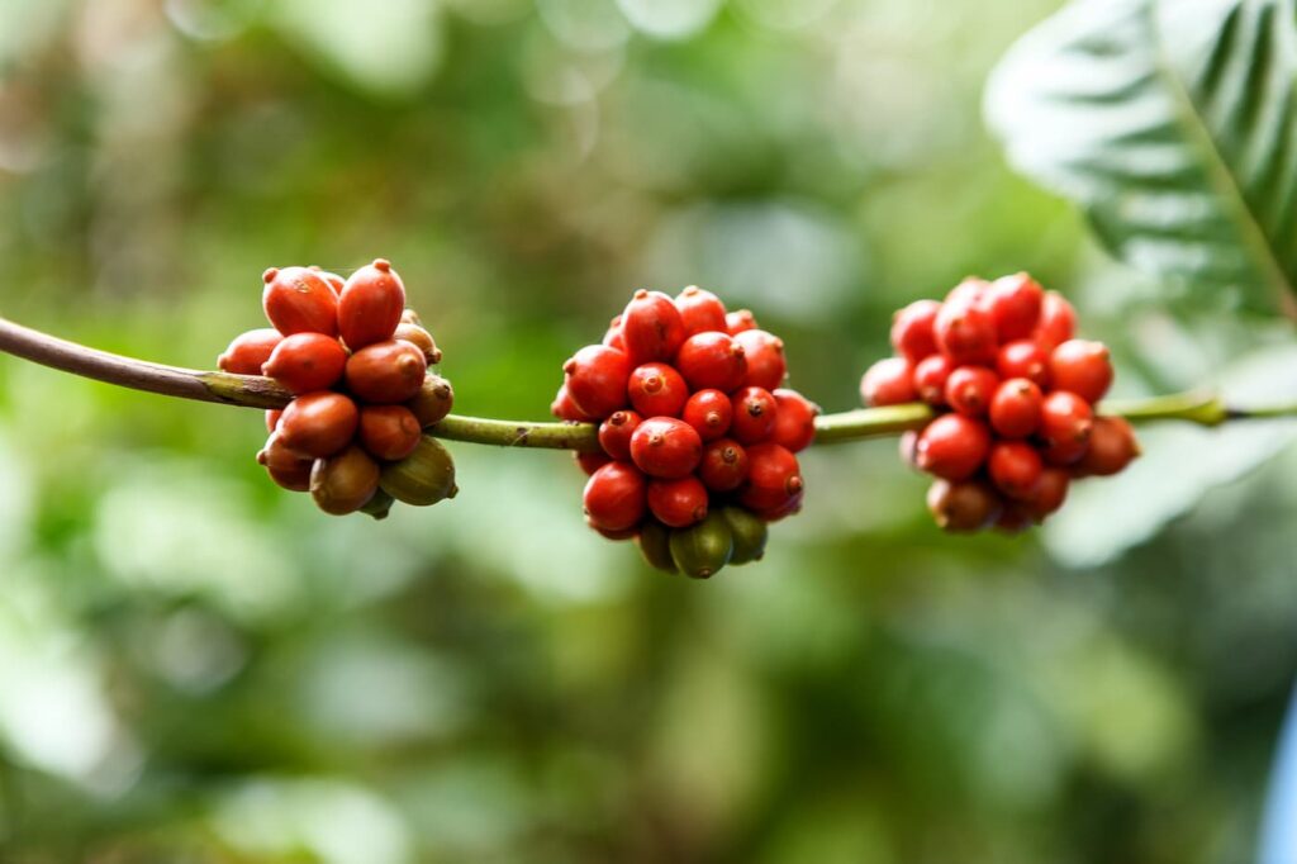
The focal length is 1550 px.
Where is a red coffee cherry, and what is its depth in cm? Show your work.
Position in the image: (370, 305)
Edge pixels: (354, 350), (386, 262)
Apparent span = √((386 − 354)² + (350 − 262)²) = 94 px
True span ≈ 1.5 cm
Distance = focal length × true span / apparent span = 1550 × 1.5 / 94 = 24.7 cm
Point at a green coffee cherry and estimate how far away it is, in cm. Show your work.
Position in the image: (422, 475)
Edge pixels: (383, 489), (454, 464)
Apparent span = √((454 − 383)² + (489 − 464)²) = 75 px
True span ≈ 1.2 cm
Distance = focal length × true span / apparent span = 1550 × 1.2 / 75 = 24.8 cm
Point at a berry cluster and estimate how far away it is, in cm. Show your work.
Position in the image: (689, 430)
Edge pixels: (655, 292), (717, 570)
Apparent span = √((717 − 655)² + (570 − 292)²) = 285 px
True span ≈ 4.7 cm
Distance = focal length × true span / apparent span = 1550 × 4.7 / 285 = 25.6 cm
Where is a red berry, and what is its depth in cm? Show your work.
Position in the image: (307, 362)
Edge pixels: (261, 368), (345, 357)
Apparent span = √((345 − 261)² + (368 − 357)²) = 85 px
True span ≈ 1.3 cm
Distance = focal length × true span / apparent span = 1550 × 1.3 / 85 = 23.7 cm
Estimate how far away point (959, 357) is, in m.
0.299
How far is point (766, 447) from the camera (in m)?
0.263
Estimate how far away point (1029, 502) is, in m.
0.294
